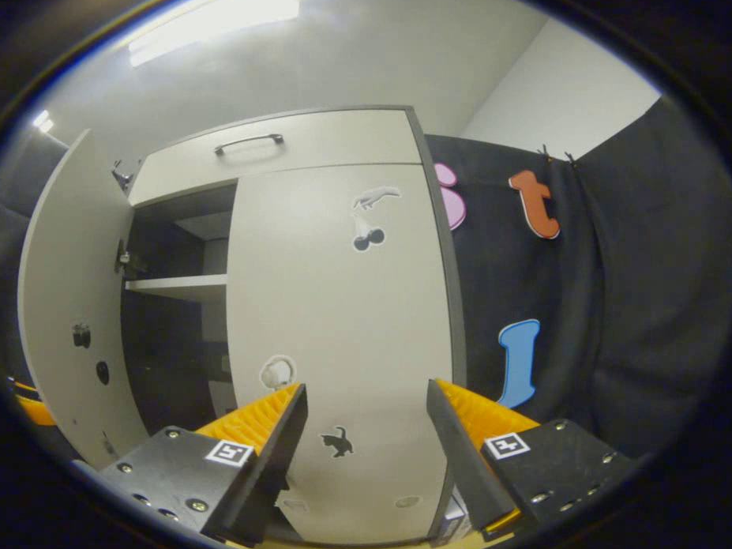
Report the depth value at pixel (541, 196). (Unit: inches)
about 25.1 in
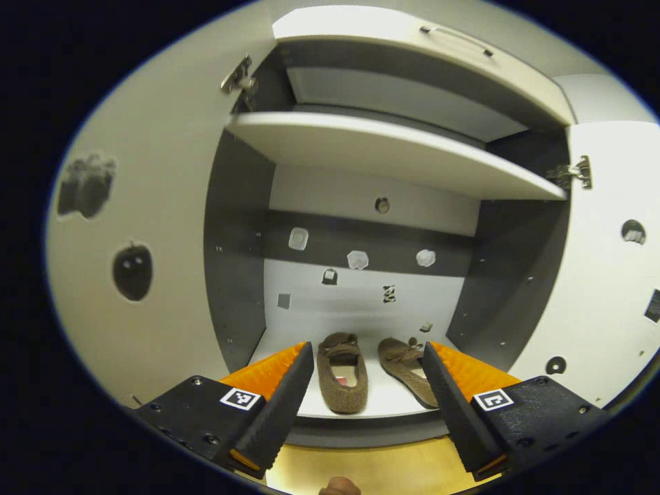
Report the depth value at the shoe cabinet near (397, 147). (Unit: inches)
about 8.9 in
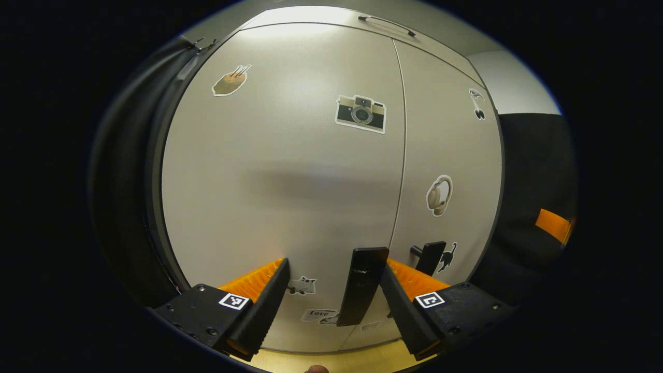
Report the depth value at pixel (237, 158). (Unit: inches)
about 4.9 in
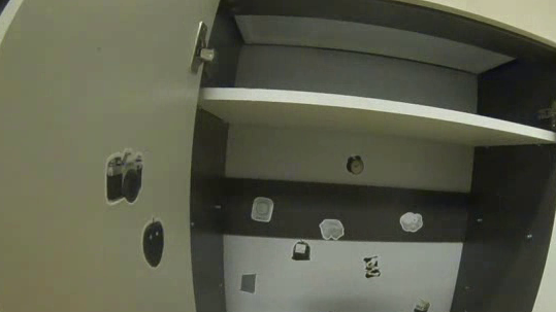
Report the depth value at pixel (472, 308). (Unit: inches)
about 18.6 in
